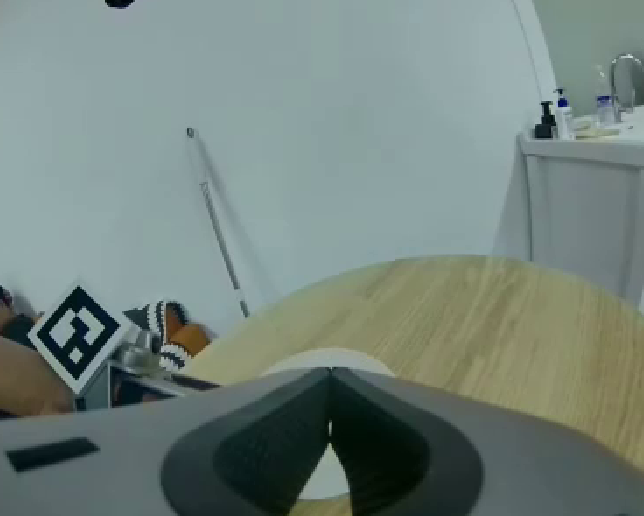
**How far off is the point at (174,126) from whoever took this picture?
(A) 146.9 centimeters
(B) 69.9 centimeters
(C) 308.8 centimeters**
(B)

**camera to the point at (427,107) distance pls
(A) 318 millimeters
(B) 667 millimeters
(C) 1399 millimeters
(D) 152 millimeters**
(B)

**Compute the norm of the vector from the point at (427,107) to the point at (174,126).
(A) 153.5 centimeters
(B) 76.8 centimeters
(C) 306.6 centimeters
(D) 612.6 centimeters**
(B)

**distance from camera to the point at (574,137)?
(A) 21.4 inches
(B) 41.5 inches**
(A)

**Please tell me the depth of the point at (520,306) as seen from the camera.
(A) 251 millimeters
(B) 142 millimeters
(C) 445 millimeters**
(A)

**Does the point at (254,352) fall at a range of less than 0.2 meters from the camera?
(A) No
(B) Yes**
(A)

